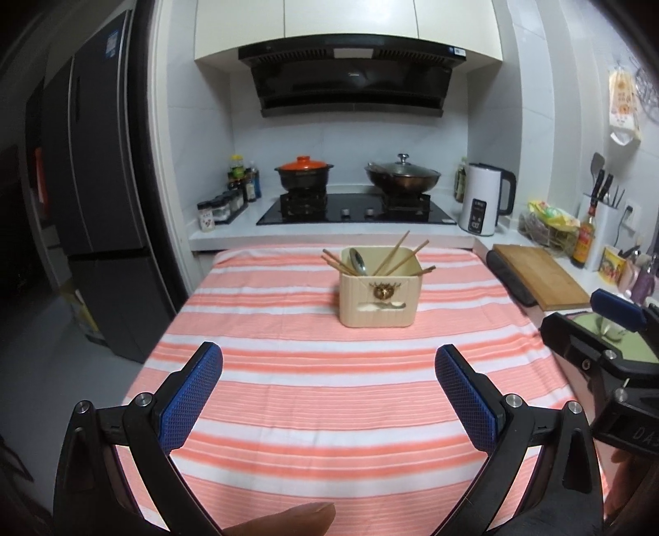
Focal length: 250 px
**What is the depth value of the point at (423,390)? Tell me briefly.**
The point at (423,390) appears at a camera distance of 0.367m.

**Camera distance of the point at (278,69)? Tell me briefly.**
From the lens, the point at (278,69) is about 0.816m away.

**Estimate depth: the point at (341,279). Use a full sentence.**
The range from the camera to the point at (341,279) is 0.468m.

**Which is closer to the camera if you compare the point at (447,216) and the point at (496,203)? Use a full sentence.**
Of the point at (447,216) and the point at (496,203), nearest the camera position is the point at (496,203).

**Can you tell how far the point at (310,446) is from the camera? Tell me briefly.**
The point at (310,446) sits 0.297m from the camera.

**How far does the camera sit from the point at (463,237)? Tell me briefly.**
The point at (463,237) appears at a camera distance of 0.769m.

